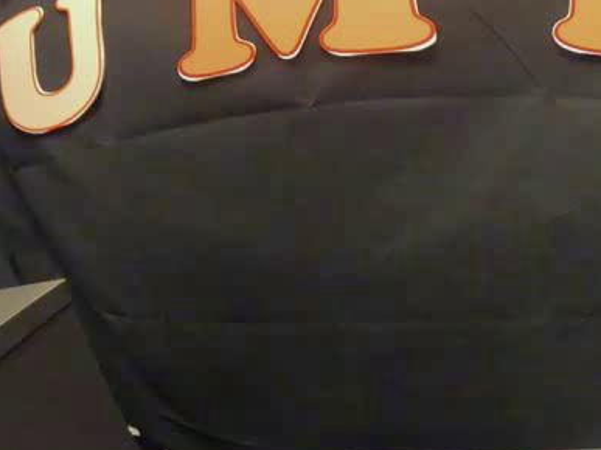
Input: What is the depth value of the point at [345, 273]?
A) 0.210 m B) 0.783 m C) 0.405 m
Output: B)
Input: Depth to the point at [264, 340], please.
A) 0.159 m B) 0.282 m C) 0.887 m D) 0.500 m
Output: C)
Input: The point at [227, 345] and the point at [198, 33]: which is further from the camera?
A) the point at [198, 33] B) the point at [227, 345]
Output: B)
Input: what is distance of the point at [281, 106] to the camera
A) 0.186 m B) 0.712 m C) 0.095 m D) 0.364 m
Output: B)
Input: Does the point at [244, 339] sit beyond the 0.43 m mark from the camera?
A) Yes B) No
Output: A)
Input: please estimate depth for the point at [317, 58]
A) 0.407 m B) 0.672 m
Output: B)
